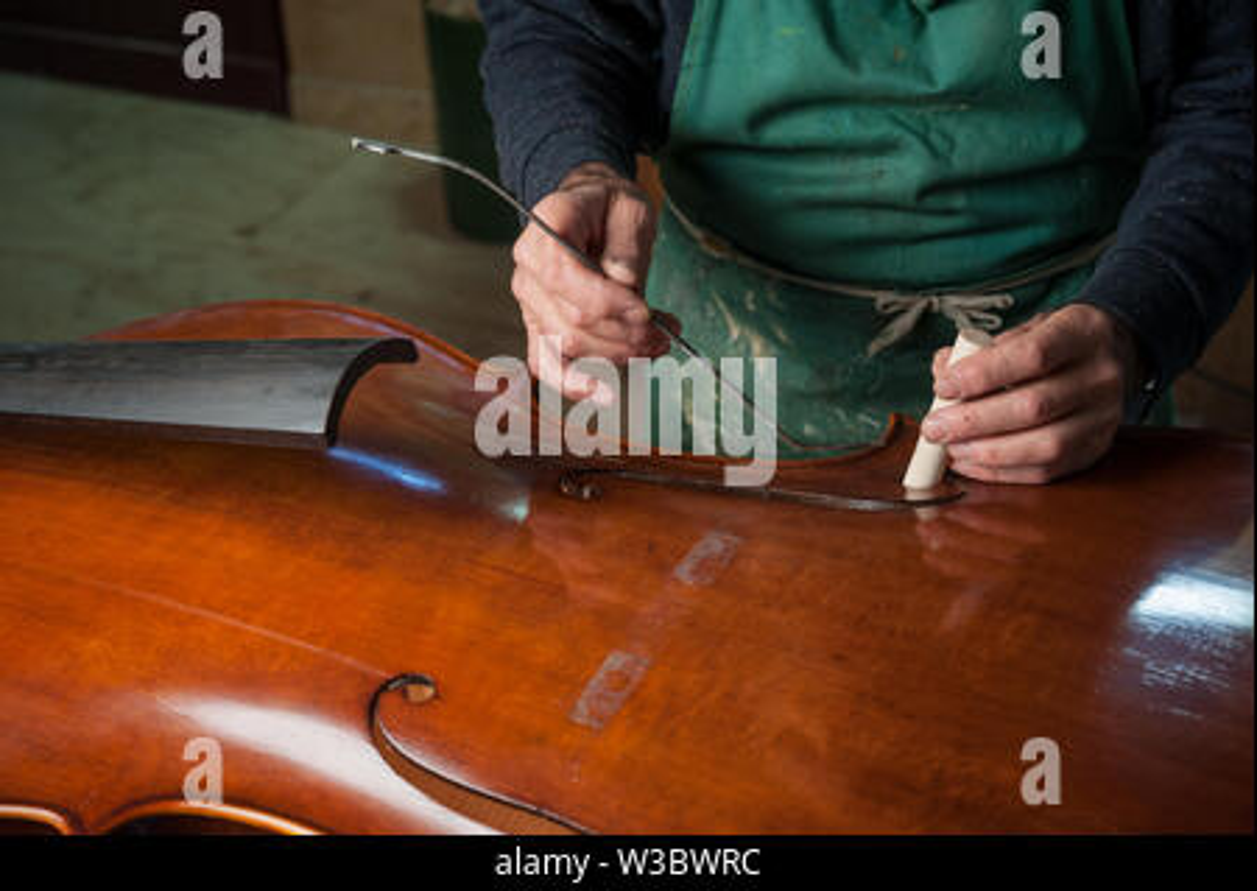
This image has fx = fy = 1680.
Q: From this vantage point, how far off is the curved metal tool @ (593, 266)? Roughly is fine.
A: Approximately 824 mm.
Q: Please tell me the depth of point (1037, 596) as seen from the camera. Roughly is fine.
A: Approximately 717 mm.
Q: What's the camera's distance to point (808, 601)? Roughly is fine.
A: Approximately 735 mm.
